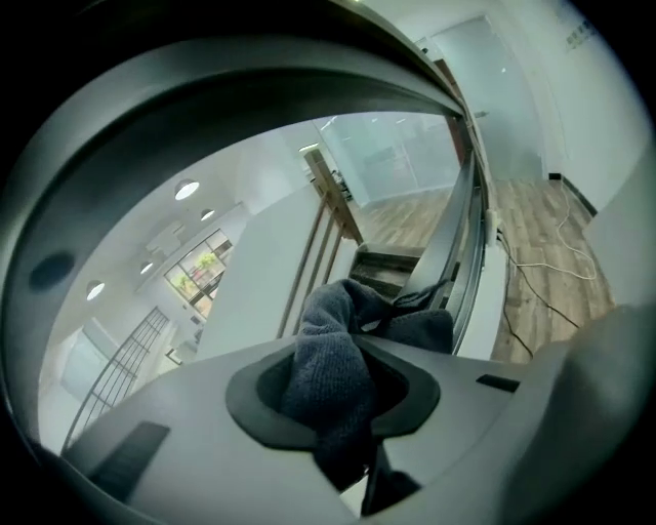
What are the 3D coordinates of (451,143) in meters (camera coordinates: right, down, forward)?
(1.885, -1.792, 1.644)

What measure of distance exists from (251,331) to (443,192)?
10.653ft

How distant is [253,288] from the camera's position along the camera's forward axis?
1361mm

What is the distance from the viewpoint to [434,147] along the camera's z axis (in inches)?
73.60

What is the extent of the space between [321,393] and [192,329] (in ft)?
26.79

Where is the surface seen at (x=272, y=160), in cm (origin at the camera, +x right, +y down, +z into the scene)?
(-95.1, -169.6, 228.5)

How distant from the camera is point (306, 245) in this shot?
1.59 metres

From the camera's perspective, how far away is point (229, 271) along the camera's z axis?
4.074 ft

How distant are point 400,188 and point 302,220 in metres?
2.32

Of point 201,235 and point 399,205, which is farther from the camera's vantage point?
point 201,235

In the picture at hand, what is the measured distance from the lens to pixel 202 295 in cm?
567.8

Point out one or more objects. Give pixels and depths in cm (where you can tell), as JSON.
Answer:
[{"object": "handrail", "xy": [334, 195], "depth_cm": 162.5}, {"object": "dark grey cloth", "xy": [330, 344]}]

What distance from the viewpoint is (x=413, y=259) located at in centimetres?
127.7

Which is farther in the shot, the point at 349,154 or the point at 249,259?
the point at 349,154

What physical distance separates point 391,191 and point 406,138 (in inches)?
42.35

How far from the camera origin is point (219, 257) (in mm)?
5914

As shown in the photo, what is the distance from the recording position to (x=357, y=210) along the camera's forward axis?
336.8 cm

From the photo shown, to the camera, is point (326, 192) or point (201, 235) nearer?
point (326, 192)
